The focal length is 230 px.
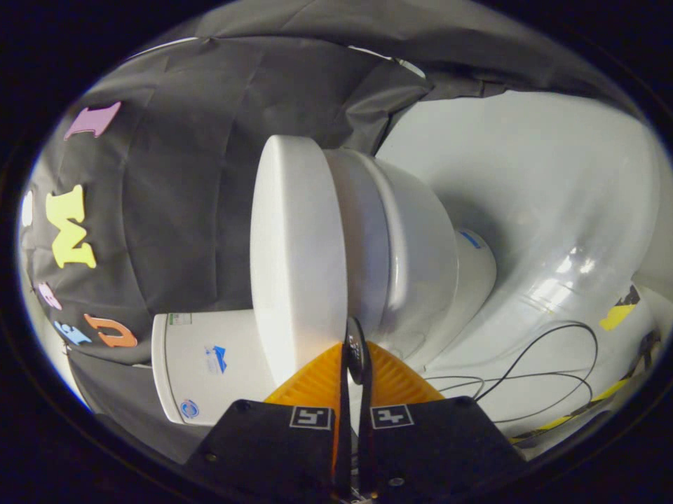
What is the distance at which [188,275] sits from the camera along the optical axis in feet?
2.83

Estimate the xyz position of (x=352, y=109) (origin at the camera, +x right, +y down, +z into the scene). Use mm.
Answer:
(41, -575, 638)

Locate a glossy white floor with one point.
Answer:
[553,210]

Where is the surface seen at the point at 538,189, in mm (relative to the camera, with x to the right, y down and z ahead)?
(289, -109, 213)

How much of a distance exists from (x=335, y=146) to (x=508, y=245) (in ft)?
2.57

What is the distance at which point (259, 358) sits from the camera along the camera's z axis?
18.36 inches

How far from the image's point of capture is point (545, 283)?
7.93 inches

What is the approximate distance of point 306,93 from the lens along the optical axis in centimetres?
57.2

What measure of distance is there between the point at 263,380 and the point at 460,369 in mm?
412

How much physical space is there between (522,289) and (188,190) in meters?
0.99

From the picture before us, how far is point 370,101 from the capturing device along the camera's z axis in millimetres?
580

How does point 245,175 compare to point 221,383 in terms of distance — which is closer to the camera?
point 221,383

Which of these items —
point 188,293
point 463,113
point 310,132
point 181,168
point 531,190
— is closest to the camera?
point 531,190

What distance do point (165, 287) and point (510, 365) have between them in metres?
1.21

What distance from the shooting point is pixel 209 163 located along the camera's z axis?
67.0cm

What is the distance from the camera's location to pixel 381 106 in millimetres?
576

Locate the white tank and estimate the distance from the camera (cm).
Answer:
(202, 364), 40.6 cm

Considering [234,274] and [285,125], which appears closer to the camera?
[285,125]

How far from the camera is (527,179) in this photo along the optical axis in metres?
0.23
